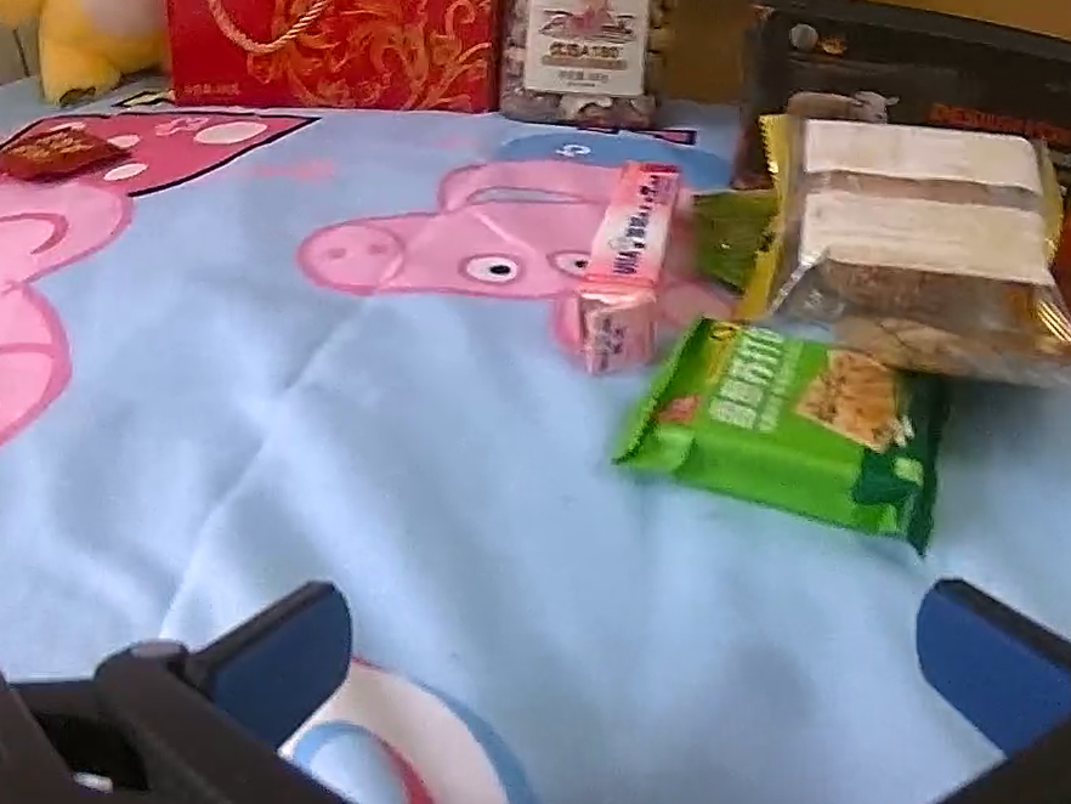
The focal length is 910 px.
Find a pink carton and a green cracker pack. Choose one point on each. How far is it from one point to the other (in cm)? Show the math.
Pink carton: pixel (633, 238), depth ~ 26.9 cm
Green cracker pack: pixel (747, 413), depth ~ 20.2 cm
Difference in the image plane ~ 5.6 cm
Depth difference = 26.9 - 20.2 = 6.7 cm
Distance = sqrt(difference in the image plane**2 + depth difference**2) = sqrt(5.6**2 + 6.7**2) = 8.7 cm
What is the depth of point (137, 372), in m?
0.224
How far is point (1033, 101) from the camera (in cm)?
33.7
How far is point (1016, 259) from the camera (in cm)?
24.4
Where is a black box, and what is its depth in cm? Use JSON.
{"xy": [842, 57], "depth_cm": 34.2}
